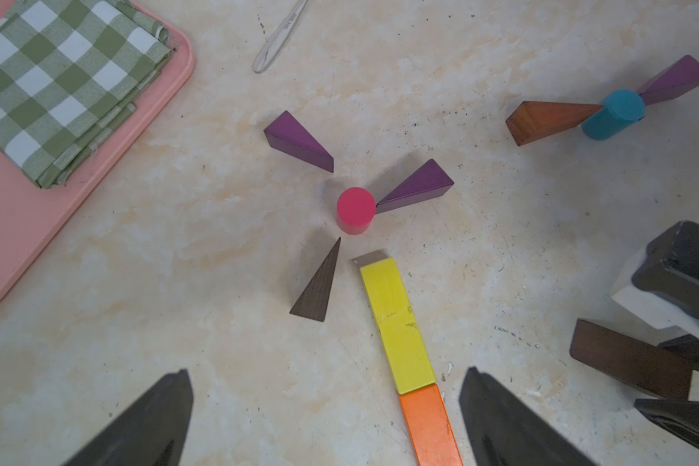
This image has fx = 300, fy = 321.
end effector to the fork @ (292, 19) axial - 29.6 centimetres
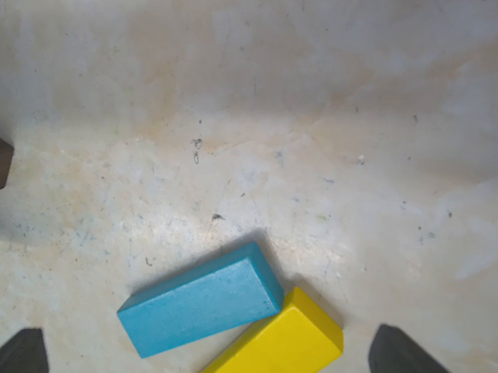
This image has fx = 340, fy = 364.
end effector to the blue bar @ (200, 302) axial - 5.6 centimetres
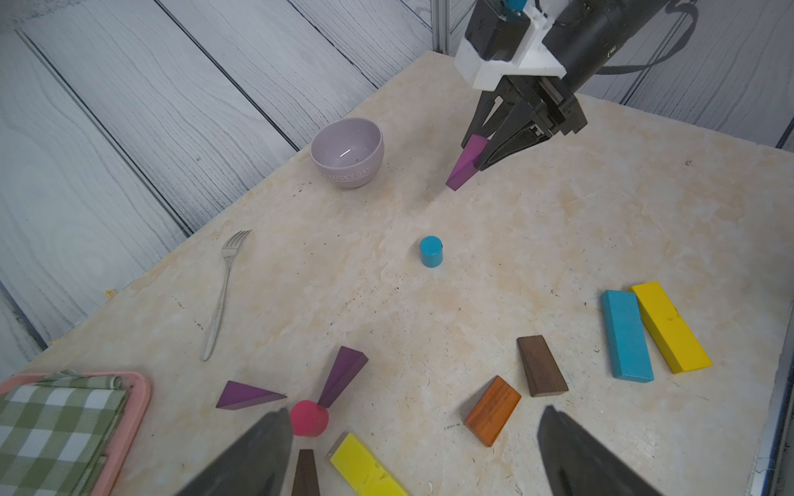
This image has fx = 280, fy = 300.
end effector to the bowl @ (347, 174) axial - 35.3 centimetres
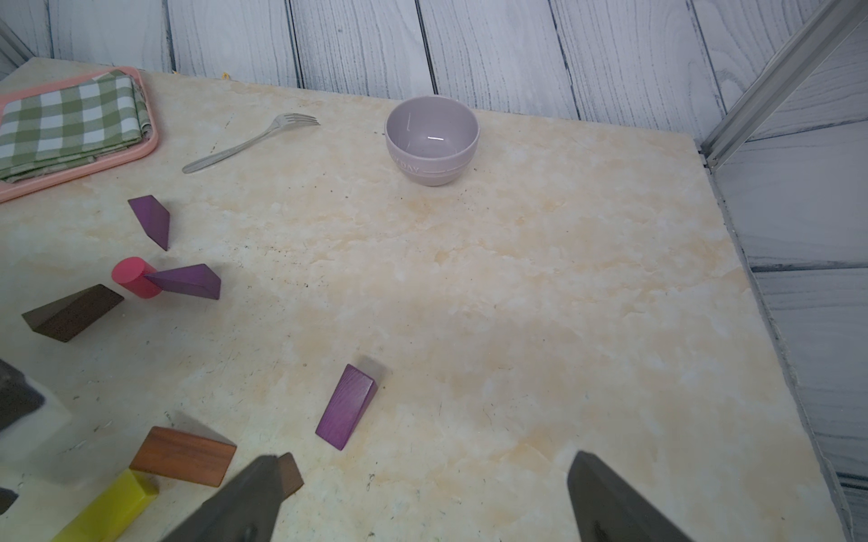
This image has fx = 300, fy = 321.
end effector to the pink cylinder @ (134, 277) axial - 20.7 centimetres
